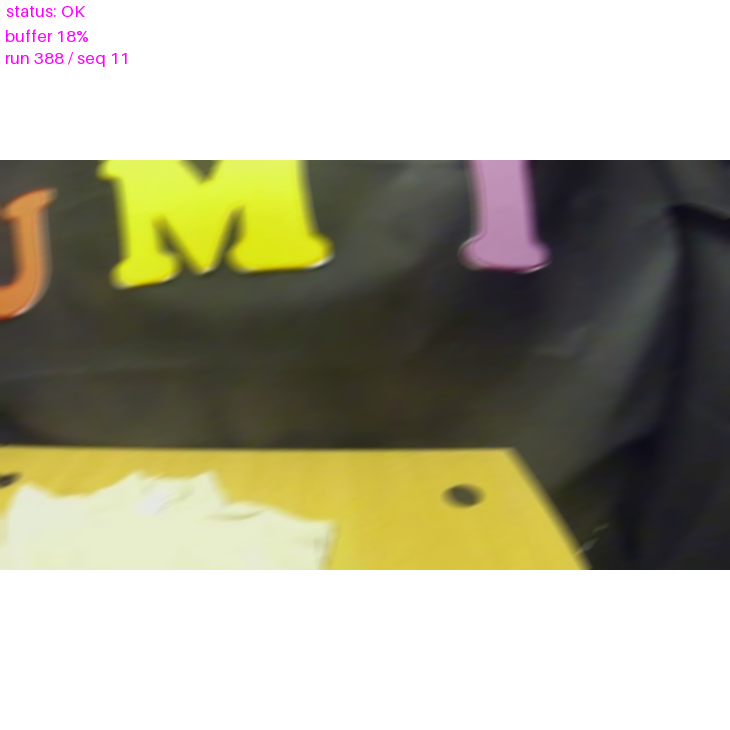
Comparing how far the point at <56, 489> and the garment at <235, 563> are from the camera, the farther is the point at <56, 489>.
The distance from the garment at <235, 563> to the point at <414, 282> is 54.2 centimeters.
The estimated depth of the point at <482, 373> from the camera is 70.3 centimeters.
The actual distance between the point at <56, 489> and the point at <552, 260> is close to 102.3 centimeters.
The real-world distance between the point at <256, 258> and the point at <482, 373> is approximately 44.1 centimeters.
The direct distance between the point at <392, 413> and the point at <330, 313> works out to 22.7 centimeters.
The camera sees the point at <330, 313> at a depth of 65.2 centimeters.
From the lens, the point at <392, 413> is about 71.3 centimeters away.
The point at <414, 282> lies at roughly 65.0 centimeters from the camera.
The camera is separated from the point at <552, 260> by 65.0 centimeters.
